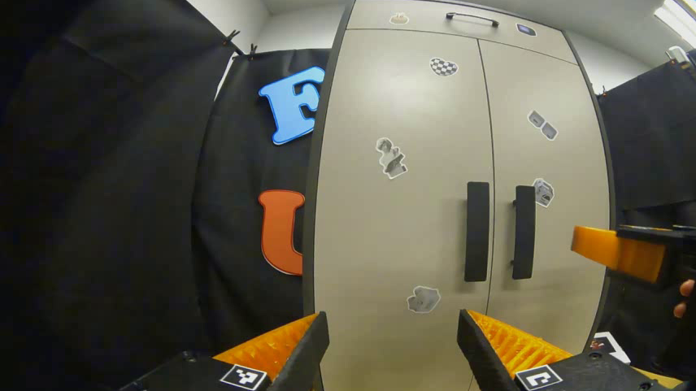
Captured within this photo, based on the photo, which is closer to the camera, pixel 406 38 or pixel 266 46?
pixel 406 38

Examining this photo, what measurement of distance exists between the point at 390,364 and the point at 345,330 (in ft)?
0.32

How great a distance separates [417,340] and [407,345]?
1.8cm

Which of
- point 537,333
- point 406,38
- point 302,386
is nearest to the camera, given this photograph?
point 302,386

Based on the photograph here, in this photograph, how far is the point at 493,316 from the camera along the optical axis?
30.8 centimetres

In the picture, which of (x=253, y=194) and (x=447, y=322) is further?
(x=253, y=194)

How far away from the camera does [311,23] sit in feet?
3.27

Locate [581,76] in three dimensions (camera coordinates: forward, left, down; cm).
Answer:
(32.5, -47.1, -30.3)

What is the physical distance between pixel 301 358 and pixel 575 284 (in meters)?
0.46

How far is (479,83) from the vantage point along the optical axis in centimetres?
35.8

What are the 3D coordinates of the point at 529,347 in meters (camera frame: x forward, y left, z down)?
(0.074, -0.075, 0.077)

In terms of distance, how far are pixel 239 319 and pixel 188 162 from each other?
0.62m

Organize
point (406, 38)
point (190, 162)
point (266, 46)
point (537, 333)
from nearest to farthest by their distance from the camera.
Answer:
1. point (537, 333)
2. point (406, 38)
3. point (190, 162)
4. point (266, 46)

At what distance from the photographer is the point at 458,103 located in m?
0.36

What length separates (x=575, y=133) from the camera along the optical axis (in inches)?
12.55

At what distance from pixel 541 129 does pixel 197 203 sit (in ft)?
3.19

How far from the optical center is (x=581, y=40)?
2.663 ft

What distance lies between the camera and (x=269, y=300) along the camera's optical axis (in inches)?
30.53

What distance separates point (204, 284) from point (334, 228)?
71.3 centimetres

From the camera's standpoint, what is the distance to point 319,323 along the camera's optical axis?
0.457ft

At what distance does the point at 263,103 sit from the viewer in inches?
35.52

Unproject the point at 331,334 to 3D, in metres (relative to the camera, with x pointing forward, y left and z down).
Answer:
(0.334, 0.035, 0.230)
